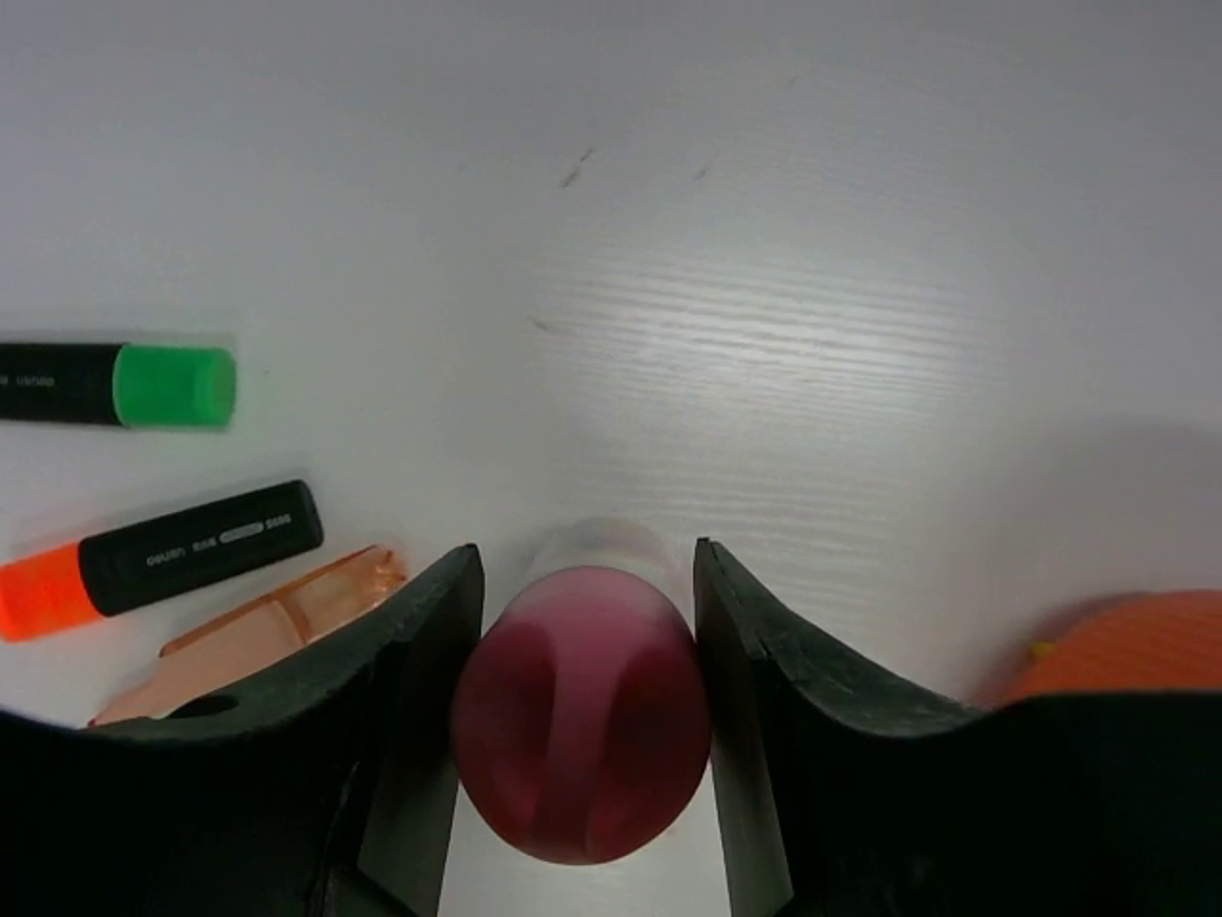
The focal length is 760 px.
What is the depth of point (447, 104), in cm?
25.5
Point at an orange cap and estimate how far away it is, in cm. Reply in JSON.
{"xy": [44, 600], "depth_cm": 23.7}
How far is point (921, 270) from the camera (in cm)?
25.9
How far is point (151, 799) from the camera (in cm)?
4.8
